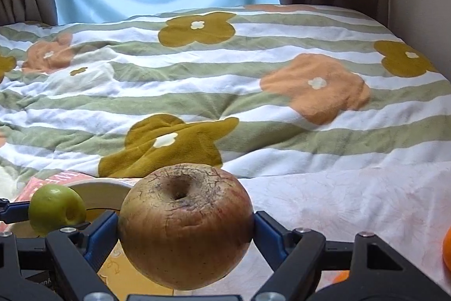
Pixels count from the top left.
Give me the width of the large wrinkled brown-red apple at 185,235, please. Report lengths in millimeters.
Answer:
~62 mm.
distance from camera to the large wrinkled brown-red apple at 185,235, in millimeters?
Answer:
~112 mm.
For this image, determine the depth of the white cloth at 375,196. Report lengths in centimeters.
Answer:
~25.5 cm.
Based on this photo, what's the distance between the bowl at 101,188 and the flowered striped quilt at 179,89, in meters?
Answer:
~0.504 m.
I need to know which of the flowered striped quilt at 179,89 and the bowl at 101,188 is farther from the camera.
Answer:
The flowered striped quilt.
